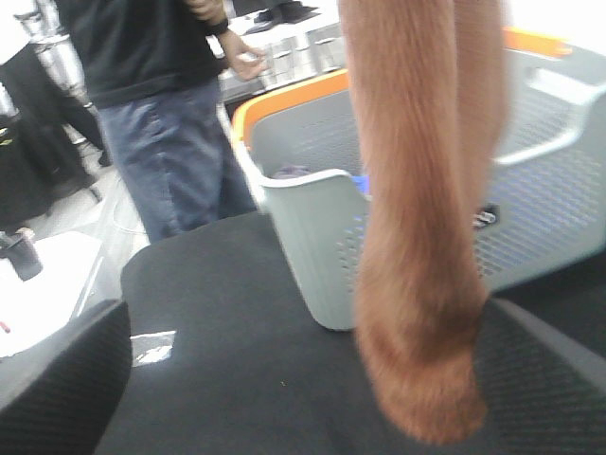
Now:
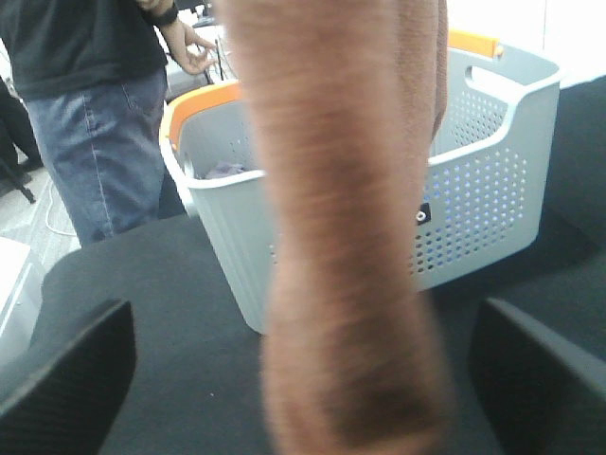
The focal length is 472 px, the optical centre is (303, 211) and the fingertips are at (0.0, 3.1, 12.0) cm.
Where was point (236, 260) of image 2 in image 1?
[306, 255]
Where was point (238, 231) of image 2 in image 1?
[308, 228]
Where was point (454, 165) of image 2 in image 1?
[521, 166]
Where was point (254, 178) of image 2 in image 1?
[325, 178]
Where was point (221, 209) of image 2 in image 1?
[293, 207]
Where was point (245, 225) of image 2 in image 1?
[316, 222]
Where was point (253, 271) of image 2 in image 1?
[321, 267]
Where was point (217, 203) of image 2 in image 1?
[290, 201]
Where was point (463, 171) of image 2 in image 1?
[531, 172]
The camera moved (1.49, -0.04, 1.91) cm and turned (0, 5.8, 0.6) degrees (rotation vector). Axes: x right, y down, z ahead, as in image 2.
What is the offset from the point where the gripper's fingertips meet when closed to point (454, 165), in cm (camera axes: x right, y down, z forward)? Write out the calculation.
Same point in image 1: (521, 166)
Lens distortion: small, but the shift is too small to rely on once the turn is undone
Depth by eye ≈ 33.9 cm
Right of the camera = (x − centre x) × depth ÷ focal length = (454 − 303) × 33.9 ÷ 472 = 10.8 cm
Down from the camera = (y − centre y) × depth ÷ focal length = (165 − 211) × 33.9 ÷ 472 = -3.3 cm
From the fingertips = (right, down, depth) − fingertips = (10.8, -3.3, 33.9) − (0.0, 3.1, 12.0) = (10.8, -6.4, 21.9) cm
Between the fingers? no
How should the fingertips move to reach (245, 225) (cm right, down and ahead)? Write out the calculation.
Same point in image 1: (316, 222)
Lens distortion: small
Corrected for the turn = (316, 222) rotated by (0, -5.8, -0.6) degrees = (268, 222)
Parallax in x = 268 − 245 = 23 px
Pixels from centre = 268 − 303 = -35 px
Depth = (focal length × move right − pixels from centre × move ahead) ÷ parallax = (472 × 1.49 − (-35) × 1.91) ÷ 23 = (703.28 − (-66.85)) ÷ 23 = 770.13 ÷ 23 = 33.5 cm
Right of the camera = (x − centre x) × depth ÷ focal length = (245 − 303) × 33.5 ÷ 472 = -4.1 cm
Down from the camera = (y − centre y) × depth ÷ focal length = (225 − 211) × 33.5 ÷ 472 = 1.0 cm
From the fingertips = (right, down, depth) − fingertips = (-4.1, 1.0, 33.5) − (0.0, 3.1, 12.0) = (-4.1, -2.1, 21.5) cm
Between the fingers? no
